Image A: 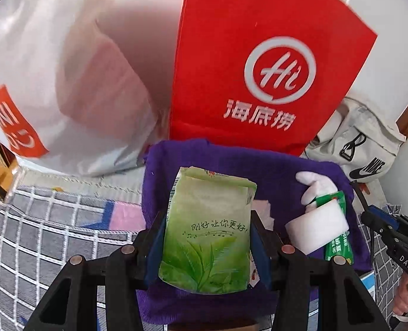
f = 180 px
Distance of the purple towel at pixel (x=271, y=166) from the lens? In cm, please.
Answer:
26.3 cm
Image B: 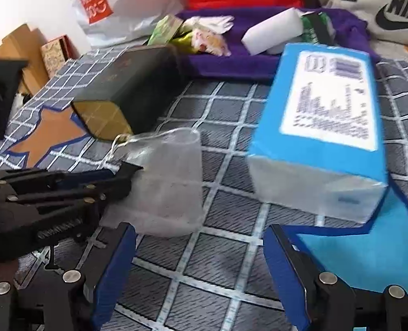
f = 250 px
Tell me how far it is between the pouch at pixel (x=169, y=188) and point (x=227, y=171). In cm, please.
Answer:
5.0 cm
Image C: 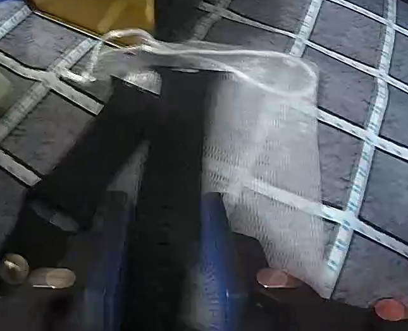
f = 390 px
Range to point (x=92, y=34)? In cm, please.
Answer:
16.3 cm
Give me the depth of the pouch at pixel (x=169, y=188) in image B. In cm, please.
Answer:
21.2 cm
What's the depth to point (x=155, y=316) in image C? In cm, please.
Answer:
11.1 cm
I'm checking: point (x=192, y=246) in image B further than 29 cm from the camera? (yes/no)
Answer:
No
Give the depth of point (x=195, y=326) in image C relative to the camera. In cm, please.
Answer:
11.2 cm
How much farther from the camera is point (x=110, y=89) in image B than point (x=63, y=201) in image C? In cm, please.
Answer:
10.1 cm
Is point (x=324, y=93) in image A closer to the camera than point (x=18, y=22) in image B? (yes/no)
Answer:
Yes
